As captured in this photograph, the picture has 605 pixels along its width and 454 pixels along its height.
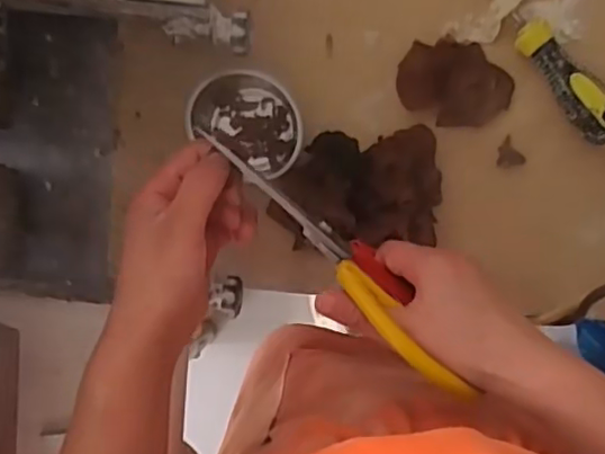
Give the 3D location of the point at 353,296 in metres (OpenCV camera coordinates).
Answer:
(0.028, 0.039, 0.363)

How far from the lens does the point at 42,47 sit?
583 millimetres

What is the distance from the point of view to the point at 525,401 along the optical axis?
0.337 metres

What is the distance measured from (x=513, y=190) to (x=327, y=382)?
0.660ft

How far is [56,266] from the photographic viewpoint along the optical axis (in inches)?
24.00

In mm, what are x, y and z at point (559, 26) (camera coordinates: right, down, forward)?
(189, -145, 501)

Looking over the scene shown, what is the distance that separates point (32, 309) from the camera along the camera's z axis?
0.466 m

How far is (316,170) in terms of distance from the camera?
1.657 ft

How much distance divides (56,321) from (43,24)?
0.258m

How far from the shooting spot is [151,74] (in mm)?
529

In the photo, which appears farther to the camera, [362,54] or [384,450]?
[362,54]

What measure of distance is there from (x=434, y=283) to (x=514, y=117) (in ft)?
0.641

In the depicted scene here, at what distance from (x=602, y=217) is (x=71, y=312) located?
39.0 cm

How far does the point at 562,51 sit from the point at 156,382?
0.366 m

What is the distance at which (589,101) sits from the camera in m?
0.474

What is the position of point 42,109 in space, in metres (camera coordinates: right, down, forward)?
(-0.218, -0.096, 0.590)

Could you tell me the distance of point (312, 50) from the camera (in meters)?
0.524

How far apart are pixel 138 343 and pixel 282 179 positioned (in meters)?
0.191

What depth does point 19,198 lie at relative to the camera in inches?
22.31

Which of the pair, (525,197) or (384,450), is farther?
(525,197)
